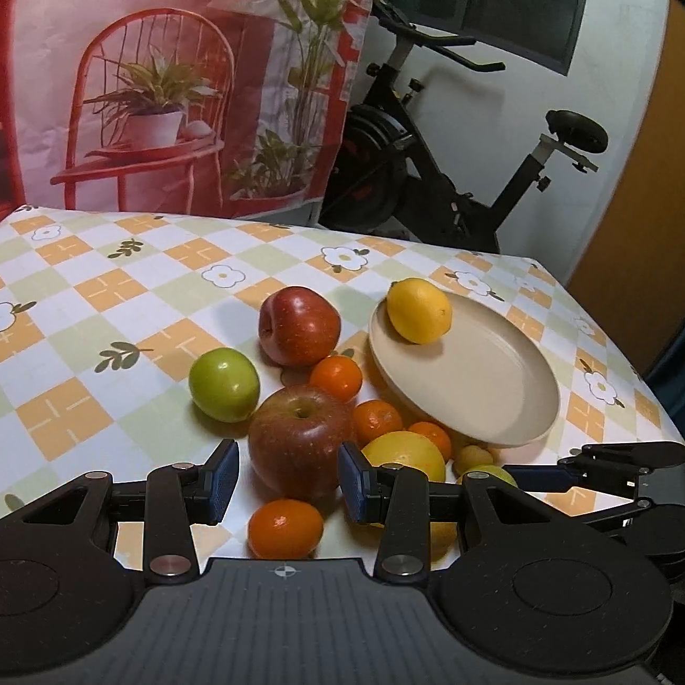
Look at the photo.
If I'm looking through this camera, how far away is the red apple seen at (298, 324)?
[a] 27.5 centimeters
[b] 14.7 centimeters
[a] 27.5 centimeters

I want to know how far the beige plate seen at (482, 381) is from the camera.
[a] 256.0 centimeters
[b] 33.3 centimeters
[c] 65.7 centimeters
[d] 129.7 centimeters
[b] 33.3 centimeters

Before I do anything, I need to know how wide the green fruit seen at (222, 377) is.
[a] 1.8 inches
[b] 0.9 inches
[a] 1.8 inches

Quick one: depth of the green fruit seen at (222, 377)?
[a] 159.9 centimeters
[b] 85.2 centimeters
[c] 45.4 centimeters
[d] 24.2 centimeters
[d] 24.2 centimeters

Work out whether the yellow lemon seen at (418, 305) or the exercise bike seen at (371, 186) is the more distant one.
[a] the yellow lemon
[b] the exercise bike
[b] the exercise bike

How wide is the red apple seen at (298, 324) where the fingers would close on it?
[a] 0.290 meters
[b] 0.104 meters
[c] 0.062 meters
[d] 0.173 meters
[c] 0.062 meters

